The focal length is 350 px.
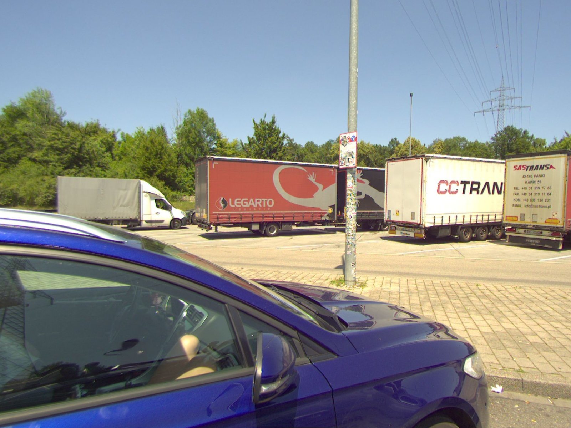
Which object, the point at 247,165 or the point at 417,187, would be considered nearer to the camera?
the point at 417,187

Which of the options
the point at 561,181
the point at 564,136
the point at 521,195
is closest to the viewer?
the point at 561,181

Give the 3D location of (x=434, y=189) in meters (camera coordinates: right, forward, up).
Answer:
(6.90, 15.90, 1.07)

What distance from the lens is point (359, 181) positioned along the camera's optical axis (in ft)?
71.7

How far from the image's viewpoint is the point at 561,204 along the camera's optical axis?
13.6 m

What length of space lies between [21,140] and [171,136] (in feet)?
56.2

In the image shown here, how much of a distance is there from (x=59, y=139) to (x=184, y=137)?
12.5 metres

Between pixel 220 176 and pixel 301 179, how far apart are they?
468 centimetres

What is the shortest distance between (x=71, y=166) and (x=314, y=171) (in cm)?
2935

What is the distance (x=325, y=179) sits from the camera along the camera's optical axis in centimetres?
2069

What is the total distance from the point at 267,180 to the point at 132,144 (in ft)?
97.0

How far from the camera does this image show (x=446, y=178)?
1624 cm

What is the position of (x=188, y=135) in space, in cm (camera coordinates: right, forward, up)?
(-1098, 4096, 866)

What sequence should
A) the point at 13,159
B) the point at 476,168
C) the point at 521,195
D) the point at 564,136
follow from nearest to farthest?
the point at 521,195 < the point at 476,168 < the point at 564,136 < the point at 13,159

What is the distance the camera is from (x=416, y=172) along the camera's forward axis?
619 inches

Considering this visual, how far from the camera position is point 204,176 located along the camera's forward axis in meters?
17.6

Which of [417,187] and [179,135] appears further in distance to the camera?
[179,135]

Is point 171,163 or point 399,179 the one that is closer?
point 399,179

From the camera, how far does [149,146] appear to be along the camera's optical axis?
37630mm

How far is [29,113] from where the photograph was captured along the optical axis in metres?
40.9

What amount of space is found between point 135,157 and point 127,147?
5390 mm

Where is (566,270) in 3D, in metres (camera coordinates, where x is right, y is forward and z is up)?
(7.55, 9.01, -1.47)

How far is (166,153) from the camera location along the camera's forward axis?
38072 mm
